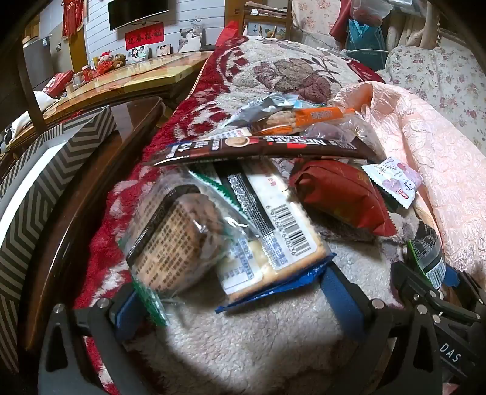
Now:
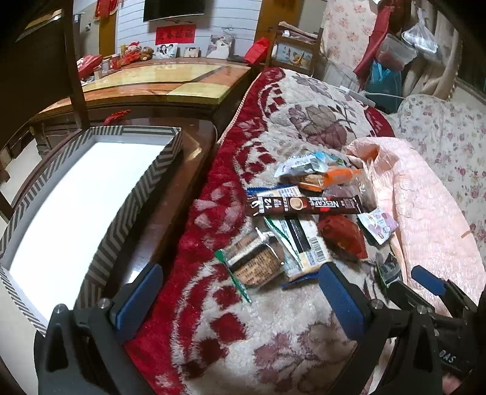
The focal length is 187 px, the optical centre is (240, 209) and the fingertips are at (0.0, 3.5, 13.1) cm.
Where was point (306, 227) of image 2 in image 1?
[264, 188]
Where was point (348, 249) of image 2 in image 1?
[358, 220]
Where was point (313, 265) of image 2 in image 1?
[281, 264]
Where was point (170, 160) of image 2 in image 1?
[95, 143]
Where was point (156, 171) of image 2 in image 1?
[71, 157]
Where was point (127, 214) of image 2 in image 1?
[31, 212]
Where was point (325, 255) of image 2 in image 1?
[310, 240]
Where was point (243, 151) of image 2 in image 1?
[191, 116]
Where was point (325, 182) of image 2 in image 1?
[299, 121]
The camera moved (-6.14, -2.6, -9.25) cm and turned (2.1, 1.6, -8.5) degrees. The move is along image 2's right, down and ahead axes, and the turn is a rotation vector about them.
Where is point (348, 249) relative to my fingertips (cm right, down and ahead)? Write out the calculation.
Match in image 1: (358, 220)
Lens distortion: too large to triangulate
Depth ≈ 18.5 cm
Right of the camera ≈ 12.4 cm
Down from the camera ≈ 4.5 cm
Offset = (right, down, depth) - fingertips = (12.4, 4.5, 18.5) - (0.0, 3.5, 13.1) = (12.4, 1.0, 5.4) cm
Is that point where the fingertips would close? no
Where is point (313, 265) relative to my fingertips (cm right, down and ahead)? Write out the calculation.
Match in image 1: (281, 264)
Lens distortion: too large to triangulate
Depth ≈ 17.6 cm
Right of the camera ≈ 7.4 cm
Down from the camera ≈ 5.7 cm
Offset = (right, down, depth) - fingertips = (7.4, 5.7, 17.6) - (0.0, 3.5, 13.1) = (7.4, 2.2, 4.5) cm
Is that point where the fingertips would close? no
